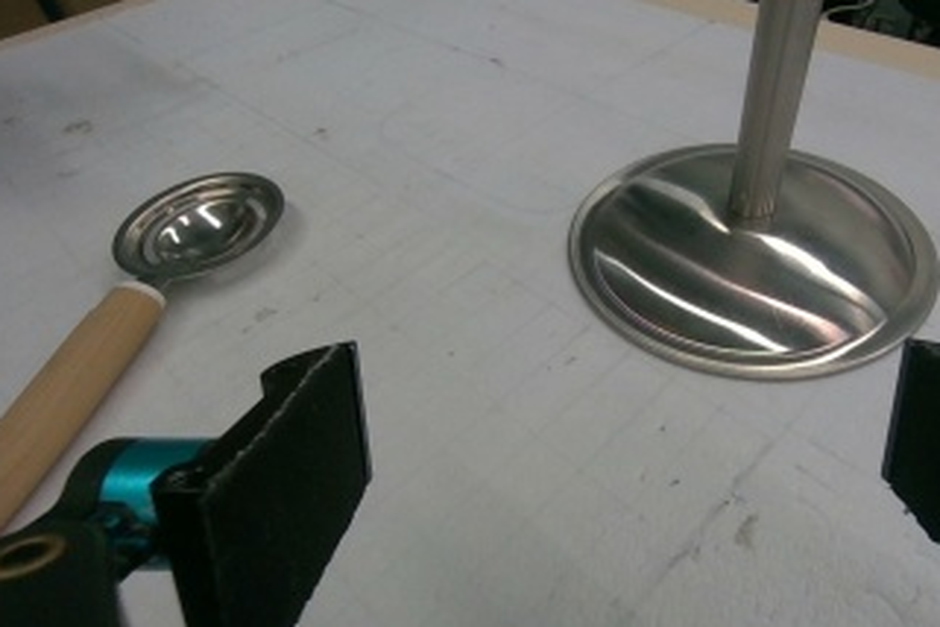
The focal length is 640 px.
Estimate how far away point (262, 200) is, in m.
0.294
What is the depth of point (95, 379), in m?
0.221
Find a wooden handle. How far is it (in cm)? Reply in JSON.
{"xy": [39, 426], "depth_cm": 20.5}
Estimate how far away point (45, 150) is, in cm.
35.7
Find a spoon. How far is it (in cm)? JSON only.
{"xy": [209, 218], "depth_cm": 28.9}
